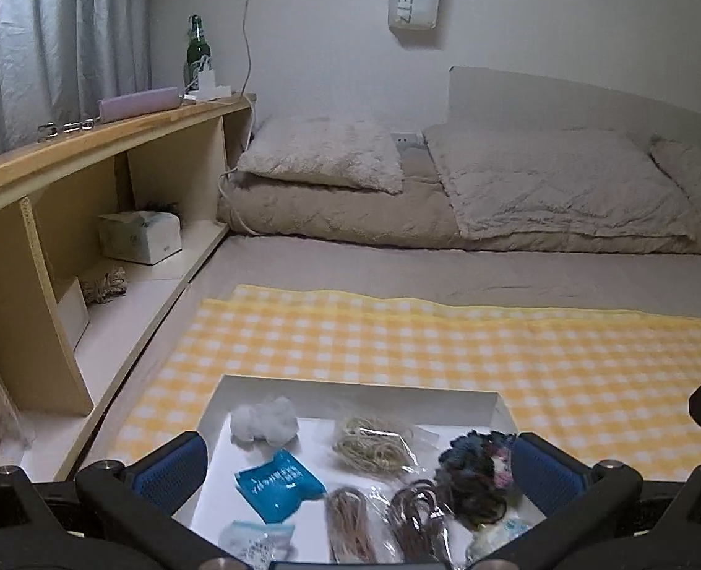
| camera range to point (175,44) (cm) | 118.1 |
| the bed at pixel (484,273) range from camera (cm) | 90.0 |
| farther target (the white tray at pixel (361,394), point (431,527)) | white tray at pixel (361,394) |
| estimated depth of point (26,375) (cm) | 41.4 |
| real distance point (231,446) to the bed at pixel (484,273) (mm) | 629 |
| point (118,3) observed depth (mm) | 916 |
